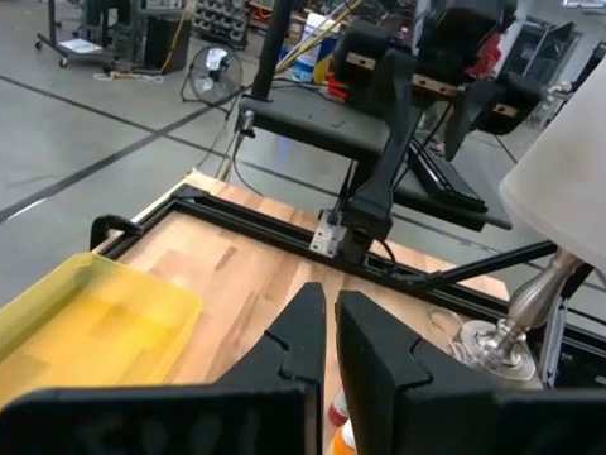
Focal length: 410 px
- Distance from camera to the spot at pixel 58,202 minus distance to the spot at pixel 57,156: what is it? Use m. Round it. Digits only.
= -0.4
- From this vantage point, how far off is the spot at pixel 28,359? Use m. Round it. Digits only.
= 0.5
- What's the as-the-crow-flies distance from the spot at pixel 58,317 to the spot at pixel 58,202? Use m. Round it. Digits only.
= 1.8
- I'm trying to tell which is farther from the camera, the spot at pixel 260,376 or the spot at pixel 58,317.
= spot at pixel 58,317
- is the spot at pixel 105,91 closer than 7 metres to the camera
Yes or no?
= Yes
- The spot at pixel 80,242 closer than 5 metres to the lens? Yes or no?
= Yes
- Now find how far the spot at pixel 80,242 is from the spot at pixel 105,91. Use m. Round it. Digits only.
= 2.1
